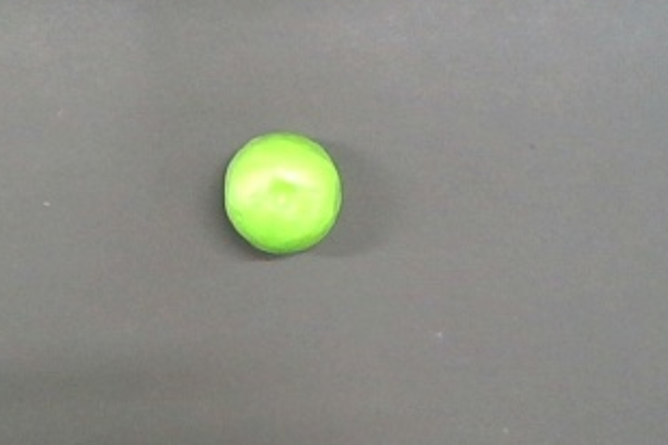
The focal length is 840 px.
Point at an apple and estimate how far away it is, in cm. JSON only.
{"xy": [286, 193], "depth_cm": 51.8}
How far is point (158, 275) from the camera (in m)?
0.60
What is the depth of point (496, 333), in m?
0.60
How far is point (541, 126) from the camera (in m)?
0.58
